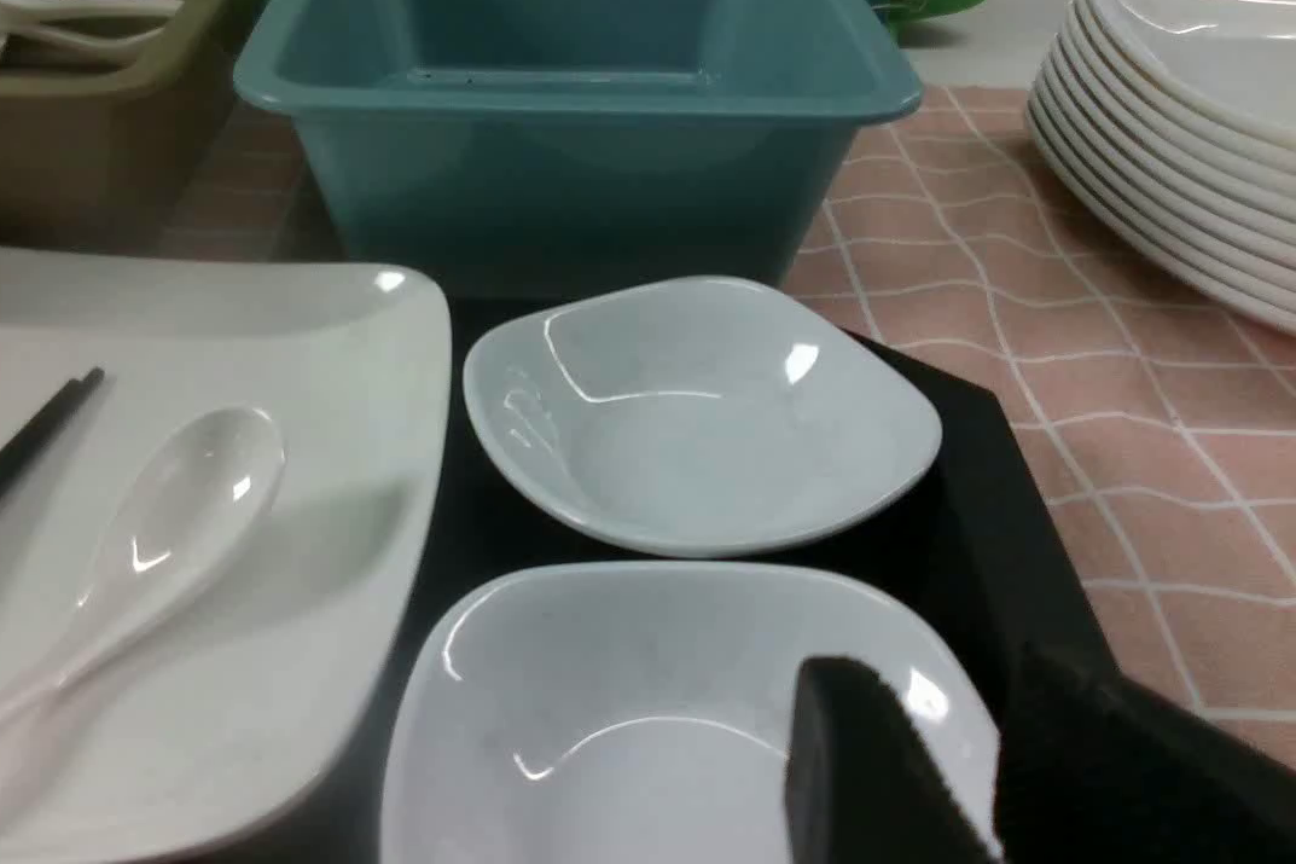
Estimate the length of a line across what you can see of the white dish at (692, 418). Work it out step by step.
Physical size ≈ 13.4 cm
Opposite edges: (490, 457), (903, 380)
Apparent size = sqrt((903 - 490)^2 + (457 - 380)^2) = 420 px
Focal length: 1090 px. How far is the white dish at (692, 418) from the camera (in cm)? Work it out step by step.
Depth = focal length * physical size / apparent size = 1090 * 13.4 / 420 = 34.8 cm
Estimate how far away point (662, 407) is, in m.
0.38
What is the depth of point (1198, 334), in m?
0.43
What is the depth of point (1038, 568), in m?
0.28
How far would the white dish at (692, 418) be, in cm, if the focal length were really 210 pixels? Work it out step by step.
Depth = focal length * physical size / apparent size = 210 * 13.4 / 420 = 6.7 cm
